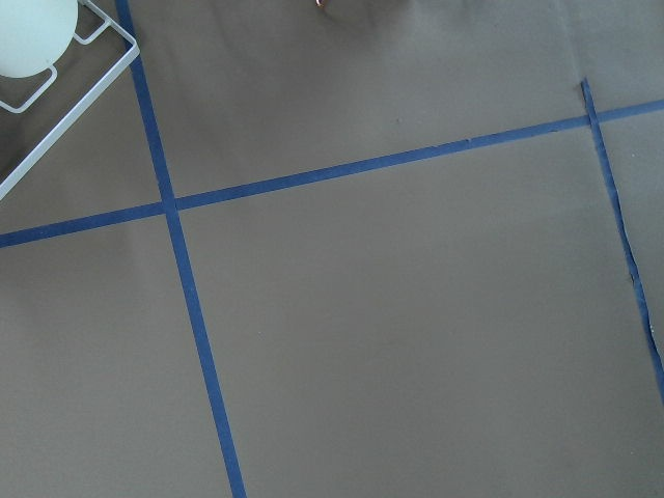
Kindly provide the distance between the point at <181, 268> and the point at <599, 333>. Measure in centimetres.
38.1
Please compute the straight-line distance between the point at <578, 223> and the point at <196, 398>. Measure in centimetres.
37.4
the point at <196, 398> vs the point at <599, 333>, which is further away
point at <599, 333>
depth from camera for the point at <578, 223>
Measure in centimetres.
45.4
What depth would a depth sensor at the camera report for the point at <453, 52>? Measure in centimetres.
44.0
